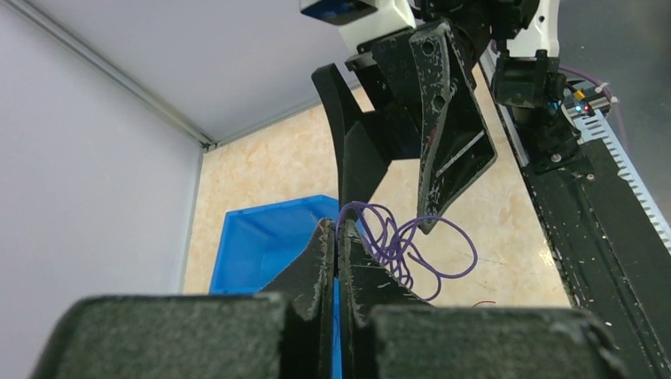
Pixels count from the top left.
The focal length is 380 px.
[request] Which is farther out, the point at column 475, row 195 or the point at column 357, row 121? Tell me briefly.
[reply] The point at column 475, row 195.
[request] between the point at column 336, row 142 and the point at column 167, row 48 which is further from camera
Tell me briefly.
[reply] That would be the point at column 167, row 48.
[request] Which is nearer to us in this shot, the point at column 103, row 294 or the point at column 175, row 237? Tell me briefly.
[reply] Pretty sure it's the point at column 103, row 294.
